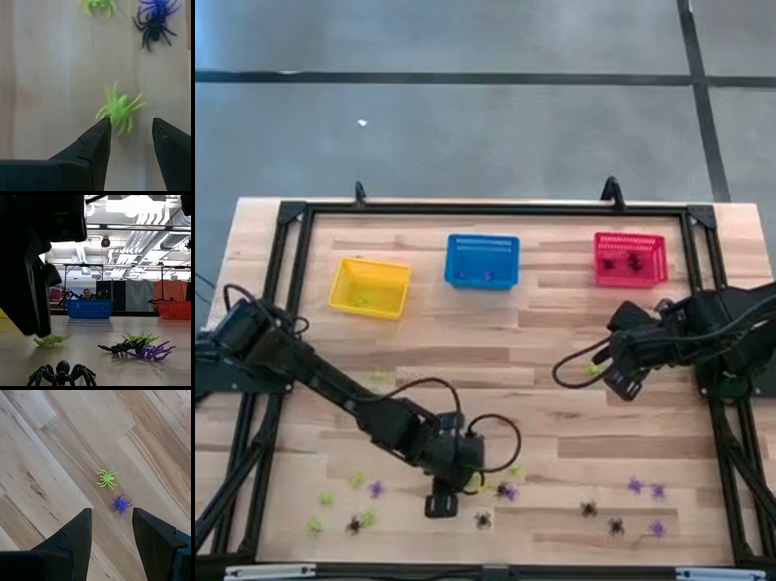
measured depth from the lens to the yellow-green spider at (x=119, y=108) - 11.7 cm.
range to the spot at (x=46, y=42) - 11.7 cm.
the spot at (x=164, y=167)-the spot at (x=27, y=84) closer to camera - The spot at (x=164, y=167).
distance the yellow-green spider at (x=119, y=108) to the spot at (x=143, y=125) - 2.1 cm.
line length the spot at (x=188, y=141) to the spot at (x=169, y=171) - 1.8 cm.
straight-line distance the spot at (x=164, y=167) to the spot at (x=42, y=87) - 8.6 cm.
